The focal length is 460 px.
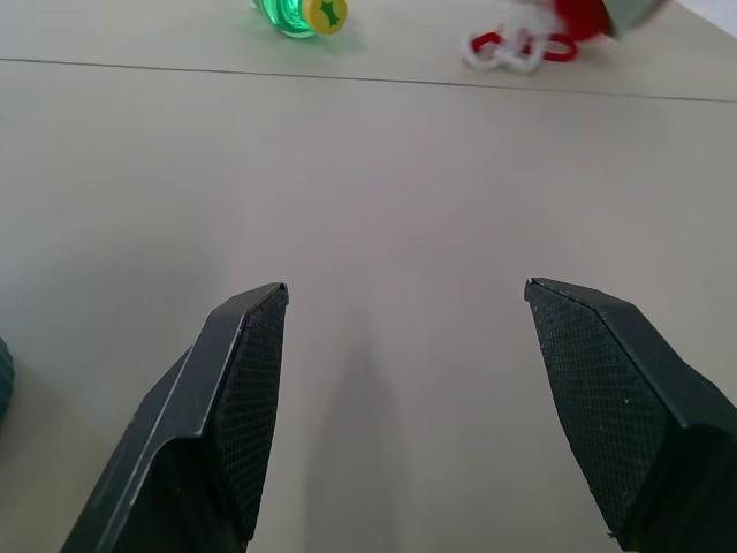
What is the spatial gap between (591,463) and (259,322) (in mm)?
60

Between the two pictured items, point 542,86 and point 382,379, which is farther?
point 542,86

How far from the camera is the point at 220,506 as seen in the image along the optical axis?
6.3 centimetres

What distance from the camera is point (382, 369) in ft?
0.448

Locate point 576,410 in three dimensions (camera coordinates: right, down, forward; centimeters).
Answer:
(3.8, 2.4, 7.9)

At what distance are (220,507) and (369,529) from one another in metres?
0.055

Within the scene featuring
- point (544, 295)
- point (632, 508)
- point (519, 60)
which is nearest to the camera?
point (632, 508)

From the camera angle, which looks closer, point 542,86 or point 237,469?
point 237,469

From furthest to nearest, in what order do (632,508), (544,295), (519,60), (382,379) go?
(519,60) → (382,379) → (544,295) → (632,508)

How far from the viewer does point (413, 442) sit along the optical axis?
12.1 cm

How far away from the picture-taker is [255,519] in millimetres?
70

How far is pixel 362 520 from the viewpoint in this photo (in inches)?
4.22

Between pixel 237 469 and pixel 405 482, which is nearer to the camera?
pixel 237 469

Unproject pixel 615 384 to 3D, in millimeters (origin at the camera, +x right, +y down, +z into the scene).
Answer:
(38, 16, 68)

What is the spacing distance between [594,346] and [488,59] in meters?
0.293

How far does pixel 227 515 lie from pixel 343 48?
1.044ft

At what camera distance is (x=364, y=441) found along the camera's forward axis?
12.1 cm

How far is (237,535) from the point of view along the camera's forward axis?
6.7cm

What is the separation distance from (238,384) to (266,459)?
0.063ft

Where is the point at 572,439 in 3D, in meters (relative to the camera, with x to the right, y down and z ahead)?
(0.038, 0.029, 0.081)

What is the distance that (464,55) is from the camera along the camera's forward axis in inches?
12.70

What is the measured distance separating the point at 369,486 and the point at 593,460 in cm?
5.8

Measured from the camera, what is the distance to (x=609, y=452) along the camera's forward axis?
6.9cm
